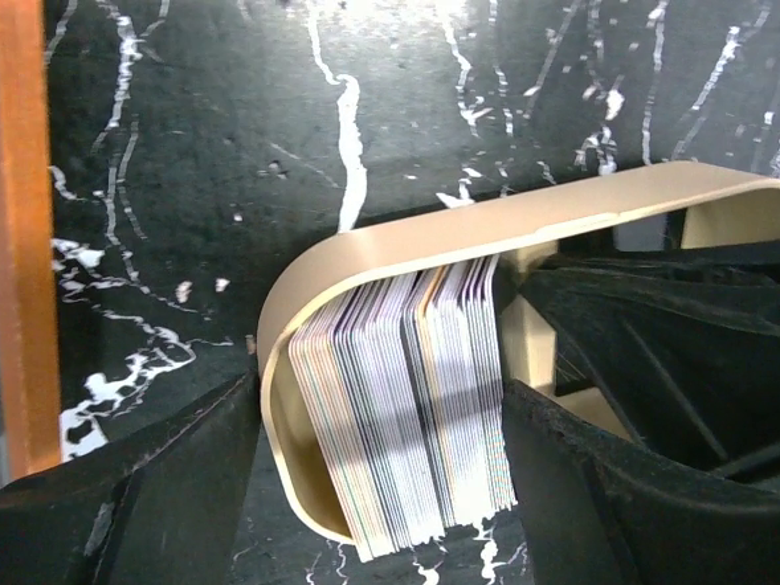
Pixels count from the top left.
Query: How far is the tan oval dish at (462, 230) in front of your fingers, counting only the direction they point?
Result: The tan oval dish at (462, 230): 3.2 cm.
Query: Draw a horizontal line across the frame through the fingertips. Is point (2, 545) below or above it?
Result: Point (2, 545) appears below the fingertips in the frame.
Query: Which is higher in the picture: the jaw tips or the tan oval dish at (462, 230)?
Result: In the picture, the tan oval dish at (462, 230) appears higher than the jaw tips.
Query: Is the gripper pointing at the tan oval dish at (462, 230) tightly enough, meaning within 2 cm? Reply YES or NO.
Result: NO
